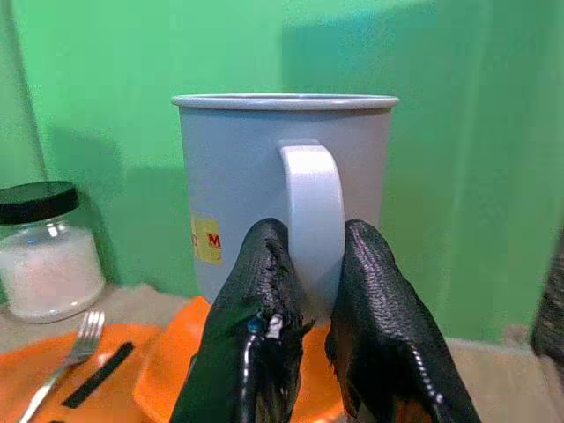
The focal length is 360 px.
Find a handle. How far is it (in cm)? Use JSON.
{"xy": [315, 228], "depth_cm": 7.7}
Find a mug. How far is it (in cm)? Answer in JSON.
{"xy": [296, 159], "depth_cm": 8.7}
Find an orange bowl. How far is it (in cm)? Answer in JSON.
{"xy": [165, 367], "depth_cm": 28.7}
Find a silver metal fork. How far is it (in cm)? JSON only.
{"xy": [89, 334], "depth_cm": 37.3}
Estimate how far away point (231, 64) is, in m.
0.348
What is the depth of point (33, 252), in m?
0.402
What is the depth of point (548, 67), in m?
0.254
